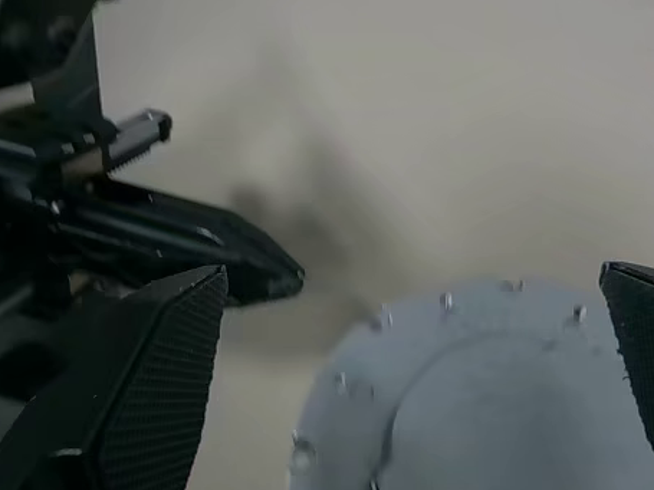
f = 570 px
the surface at (180, 364) distance from the surface at (508, 428)	7.0 centimetres
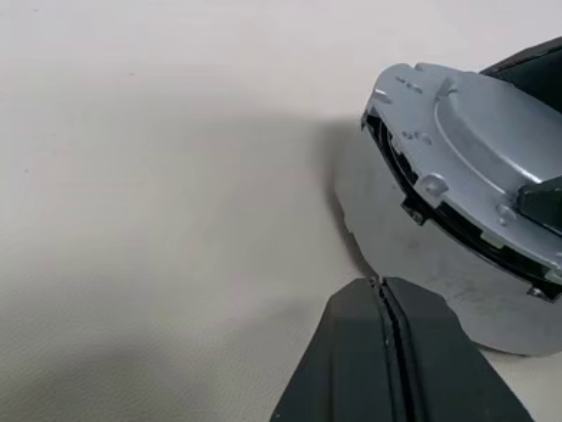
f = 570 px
the surface at (53, 283) distance from the surface at (525, 296)	10.3 centimetres
